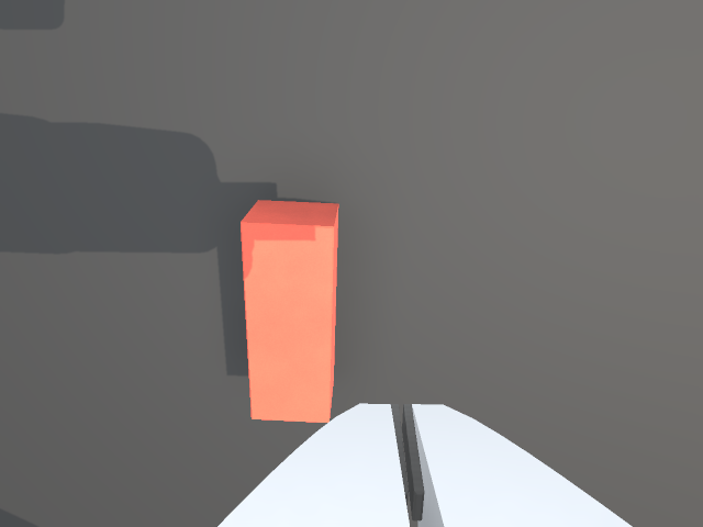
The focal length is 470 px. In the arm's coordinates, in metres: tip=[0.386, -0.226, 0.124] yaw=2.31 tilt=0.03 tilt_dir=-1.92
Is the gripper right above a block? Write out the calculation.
Block: pixel (290, 307)
Spot straight below the gripper: (380, 219)
Gap right in the image ~ -0.044 m
Gap up in the image ~ -0.033 m
Image right, in the arm's axes = (cos(yaw), sin(yaw)) = (cos(2.31), sin(2.31)) = (-0.674, 0.739)
Image up, in the arm's axes = (-sin(yaw), cos(yaw)) = (-0.739, -0.674)
Move = gap right * image right + gap up * image up = -0.044 * (-0.674, 0.739) + (-0.033) * (-0.739, -0.674) = (0.054, -0.010) m
New position = tip + move = (0.386, -0.226) + (0.054, -0.010) = (0.440, -0.236) m
Length of the move = sqrt(0.054**2 + (-0.010)**2) = 0.055 m
Lined up (within 0.02 m)? 0.055 >= 0.02, so no
